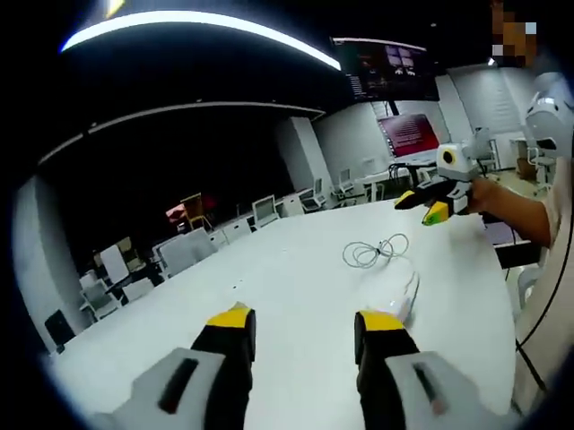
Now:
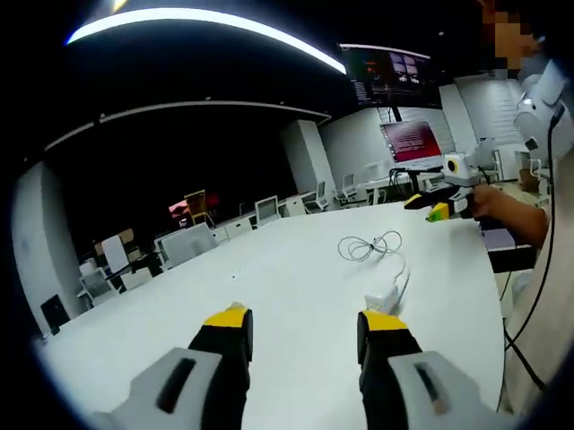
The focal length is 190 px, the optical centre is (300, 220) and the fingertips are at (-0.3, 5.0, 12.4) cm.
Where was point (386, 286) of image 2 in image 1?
[398, 299]
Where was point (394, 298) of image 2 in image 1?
[405, 310]
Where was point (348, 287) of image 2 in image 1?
[353, 295]
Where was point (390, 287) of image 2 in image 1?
[401, 297]
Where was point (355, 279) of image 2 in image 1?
[360, 287]
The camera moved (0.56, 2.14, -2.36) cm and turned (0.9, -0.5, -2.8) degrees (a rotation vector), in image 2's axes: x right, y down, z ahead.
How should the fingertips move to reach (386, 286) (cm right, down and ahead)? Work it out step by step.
Match in image 1: (398, 299)
Lens distortion: too large to triangulate
Estimated depth ~ 23.0 cm
Right of the camera ~ 11.8 cm
Down from the camera ~ 9.0 cm
Offset = (right, down, depth) - fingertips = (11.8, 9.0, 23.0) - (-0.3, 5.0, 12.4) = (12.1, 4.0, 10.6) cm
Between the fingers? no
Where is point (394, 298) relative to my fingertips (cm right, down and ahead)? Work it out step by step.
Match in image 1: (405, 310)
Lens distortion: too large to triangulate
Estimated depth ~ 22.1 cm
Right of the camera ~ 12.8 cm
Down from the camera ~ 10.6 cm
Offset = (right, down, depth) - fingertips = (12.8, 10.6, 22.1) - (-0.3, 5.0, 12.4) = (13.1, 5.6, 9.7) cm
Between the fingers? no
